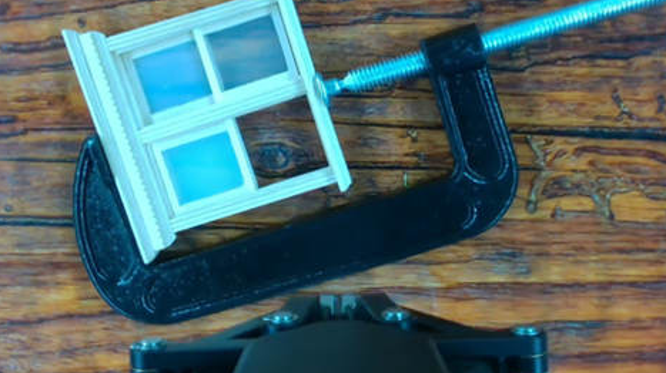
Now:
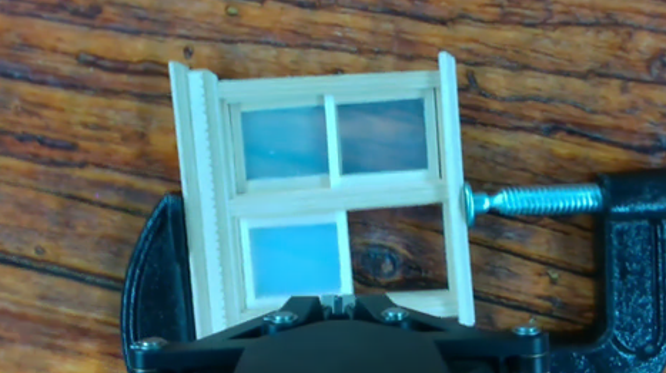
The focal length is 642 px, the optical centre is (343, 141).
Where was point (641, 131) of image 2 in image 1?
[453, 1]
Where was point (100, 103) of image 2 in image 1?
[25, 79]
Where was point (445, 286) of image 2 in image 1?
[327, 163]
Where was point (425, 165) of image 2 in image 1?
[286, 68]
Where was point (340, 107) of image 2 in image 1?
[208, 37]
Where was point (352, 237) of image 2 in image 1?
[247, 141]
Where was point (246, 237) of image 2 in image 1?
[160, 158]
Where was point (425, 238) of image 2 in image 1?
[305, 129]
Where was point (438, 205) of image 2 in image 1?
[304, 98]
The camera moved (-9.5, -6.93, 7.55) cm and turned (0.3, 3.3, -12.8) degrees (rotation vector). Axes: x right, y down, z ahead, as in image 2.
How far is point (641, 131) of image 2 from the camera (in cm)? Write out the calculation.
Match in image 1: (453, 1)
Lens distortion: small
With the camera's turn undone = (453, 1) rotated by (-0.3, -3.3, 12.8) degrees = (443, 29)
Disparity in x = 443 − 641 = -198 px
Pixels from centre = 443 − 343 = 100 px
Depth = (focal length × move right − pixels from centre × move ahead) ÷ disparity = (642 × (-9.5) − 100 × 7.55) ÷ (-198) = (-6099 − 755) ÷ (-198) = -6854 ÷ (-198) = 34.6 cm
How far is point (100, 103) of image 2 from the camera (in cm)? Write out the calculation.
Match in image 1: (25, 79)
Lens distortion: small
With the camera's turn undone = (25, 79) rotated by (-0.3, -3.3, 12.8) degrees = (0, 5)
Disparity in x = 0 − 100 = -100 px
Pixels from centre = 0 − 343 = -343 px
Depth = (focal length × move right − pixels from centre × move ahead) ÷ disparity = (642 × (-9.5) − (-343) × 7.55) ÷ (-100) = (-6099 − (-2589.65)) ÷ (-100) = -3509.35 ÷ (-100) = 35.1 cm
